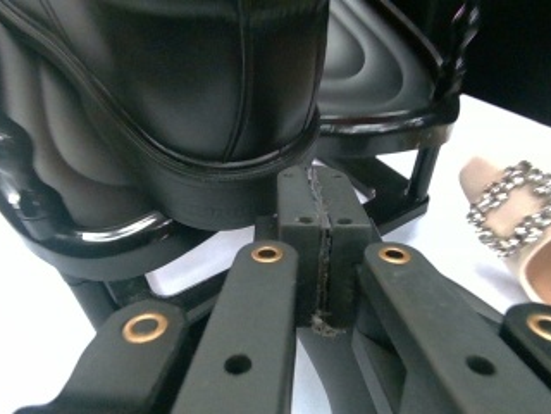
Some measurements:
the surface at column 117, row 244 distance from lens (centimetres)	15.7
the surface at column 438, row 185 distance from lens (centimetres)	34.2
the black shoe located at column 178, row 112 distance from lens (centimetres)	13.4
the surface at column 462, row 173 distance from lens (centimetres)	25.4
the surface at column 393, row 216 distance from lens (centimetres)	29.7
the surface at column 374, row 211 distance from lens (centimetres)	30.0
